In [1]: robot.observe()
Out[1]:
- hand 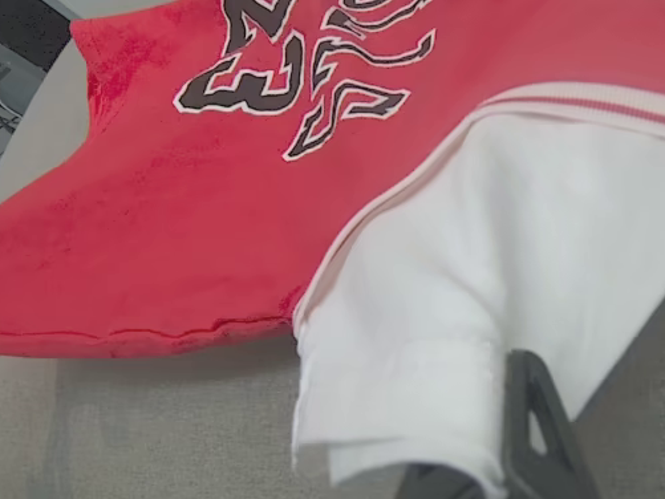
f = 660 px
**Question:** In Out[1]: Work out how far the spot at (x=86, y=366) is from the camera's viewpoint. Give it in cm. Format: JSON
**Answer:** {"estimate_cm": 40}

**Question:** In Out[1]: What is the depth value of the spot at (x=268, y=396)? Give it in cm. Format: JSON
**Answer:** {"estimate_cm": 28}

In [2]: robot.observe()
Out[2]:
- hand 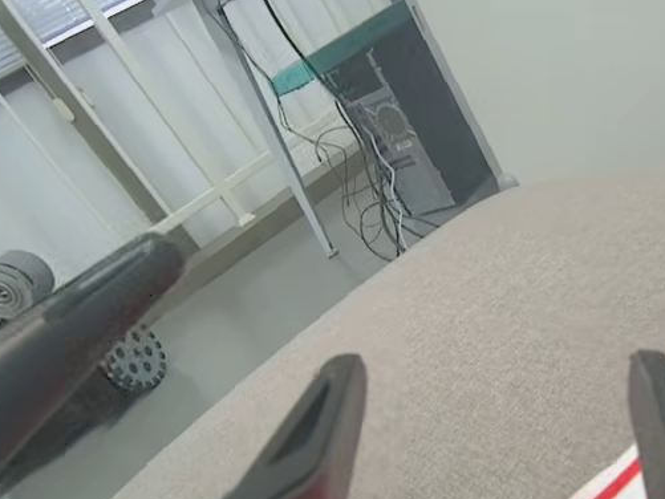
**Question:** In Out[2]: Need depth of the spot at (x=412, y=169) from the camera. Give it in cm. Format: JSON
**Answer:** {"estimate_cm": 153}

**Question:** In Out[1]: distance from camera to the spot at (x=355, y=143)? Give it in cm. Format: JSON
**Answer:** {"estimate_cm": 28}

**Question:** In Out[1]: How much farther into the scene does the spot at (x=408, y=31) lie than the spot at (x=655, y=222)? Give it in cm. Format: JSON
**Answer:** {"estimate_cm": 14}

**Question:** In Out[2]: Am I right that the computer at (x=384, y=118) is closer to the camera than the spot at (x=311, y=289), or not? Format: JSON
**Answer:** {"estimate": true}

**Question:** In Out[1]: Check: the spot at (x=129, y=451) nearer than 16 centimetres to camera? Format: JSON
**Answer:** {"estimate": false}

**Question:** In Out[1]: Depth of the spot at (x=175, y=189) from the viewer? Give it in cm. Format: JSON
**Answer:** {"estimate_cm": 33}

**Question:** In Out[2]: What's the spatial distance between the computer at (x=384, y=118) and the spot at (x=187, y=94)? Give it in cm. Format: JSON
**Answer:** {"estimate_cm": 106}

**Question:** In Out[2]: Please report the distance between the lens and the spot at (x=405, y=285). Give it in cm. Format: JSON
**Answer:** {"estimate_cm": 52}

